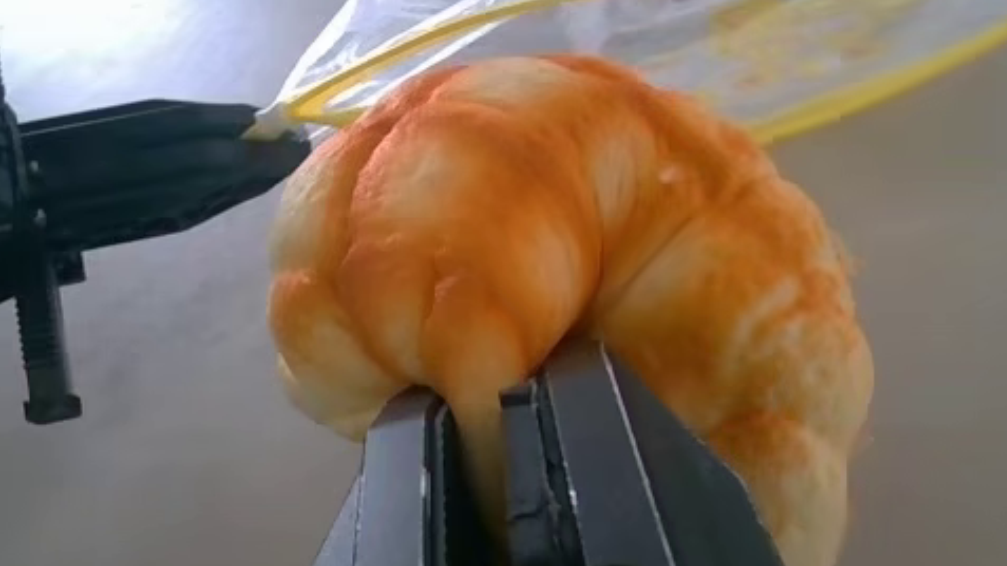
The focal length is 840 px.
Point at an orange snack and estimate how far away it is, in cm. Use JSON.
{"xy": [573, 267], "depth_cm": 9.0}
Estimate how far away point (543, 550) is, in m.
0.065
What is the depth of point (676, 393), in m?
0.096
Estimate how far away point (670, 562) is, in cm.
6.0
